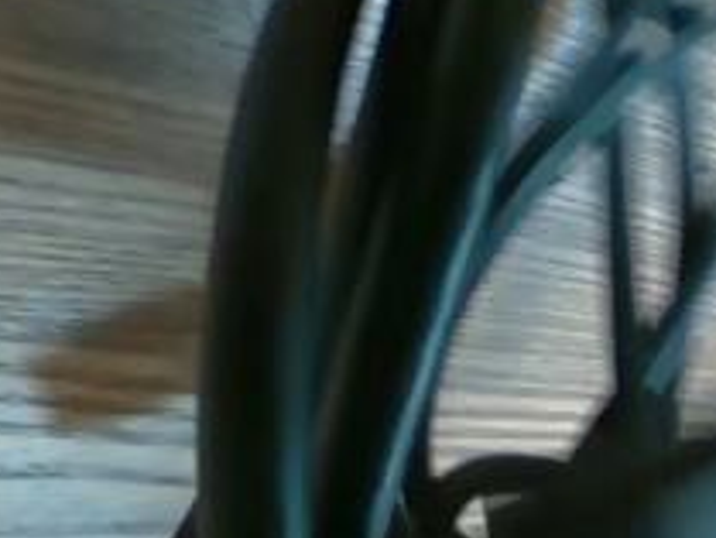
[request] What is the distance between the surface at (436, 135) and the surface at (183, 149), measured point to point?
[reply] The distance from the surface at (436, 135) to the surface at (183, 149) is 3.4 inches.
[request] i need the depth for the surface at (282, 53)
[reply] Measured from the camera, the surface at (282, 53) is 2.7 inches away.
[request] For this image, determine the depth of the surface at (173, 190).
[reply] Judging by eye, the surface at (173, 190) is 6.0 inches from the camera.
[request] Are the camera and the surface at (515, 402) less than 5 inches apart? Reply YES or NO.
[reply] NO.
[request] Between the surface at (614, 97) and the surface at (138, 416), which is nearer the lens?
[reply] Looking at the surface at (138, 416) and the surface at (614, 97), what sits nearer the lens is the surface at (138, 416).
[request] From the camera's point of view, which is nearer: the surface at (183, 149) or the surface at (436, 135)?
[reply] Of the surface at (183, 149) and the surface at (436, 135), the lower depth value goes to the surface at (436, 135).
